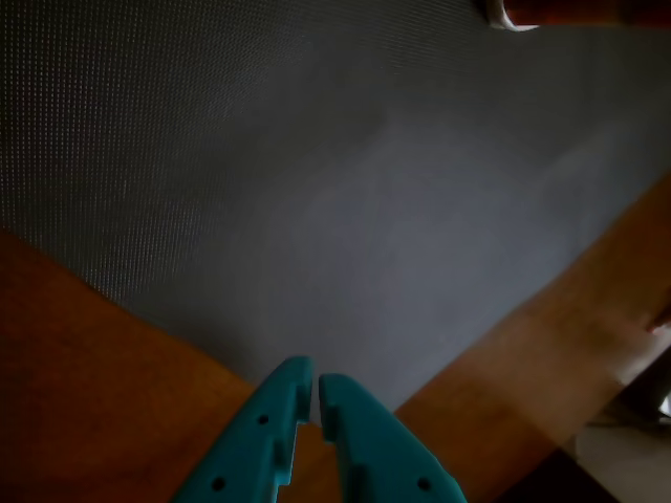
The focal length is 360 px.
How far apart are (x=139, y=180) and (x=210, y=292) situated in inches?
1.84

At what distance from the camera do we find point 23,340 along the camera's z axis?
115 millimetres

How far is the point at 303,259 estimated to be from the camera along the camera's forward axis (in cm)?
15.0

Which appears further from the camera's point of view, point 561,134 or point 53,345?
point 561,134

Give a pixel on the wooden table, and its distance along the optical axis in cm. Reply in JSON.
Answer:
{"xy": [83, 347], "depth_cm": 12.5}

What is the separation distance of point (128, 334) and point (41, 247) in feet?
0.132

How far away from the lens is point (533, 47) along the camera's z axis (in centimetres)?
15.6

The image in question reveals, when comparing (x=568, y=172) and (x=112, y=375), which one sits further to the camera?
(x=568, y=172)

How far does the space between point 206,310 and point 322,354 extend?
6.7 cm

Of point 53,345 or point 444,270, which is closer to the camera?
point 53,345

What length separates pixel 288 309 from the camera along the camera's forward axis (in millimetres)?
158

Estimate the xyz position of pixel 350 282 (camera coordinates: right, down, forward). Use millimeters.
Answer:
(21, 3, 168)

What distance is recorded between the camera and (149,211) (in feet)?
0.377

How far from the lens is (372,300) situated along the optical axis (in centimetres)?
18.1

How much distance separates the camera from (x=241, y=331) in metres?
0.152

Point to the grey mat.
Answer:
(315, 190)

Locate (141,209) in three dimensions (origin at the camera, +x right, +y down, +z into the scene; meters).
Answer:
(-0.051, -0.021, 0.113)

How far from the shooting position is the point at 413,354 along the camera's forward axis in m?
0.218
